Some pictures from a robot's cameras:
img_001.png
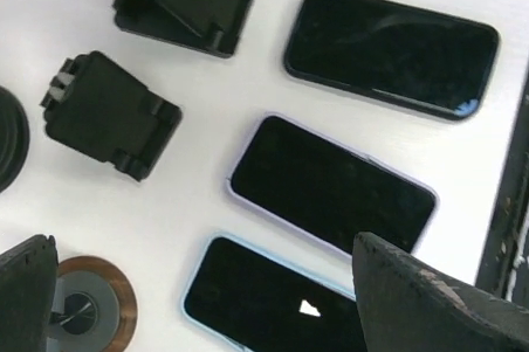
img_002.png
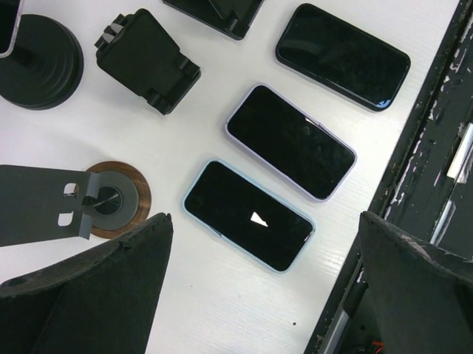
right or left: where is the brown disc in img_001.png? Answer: Left
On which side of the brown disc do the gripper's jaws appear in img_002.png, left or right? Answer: Right
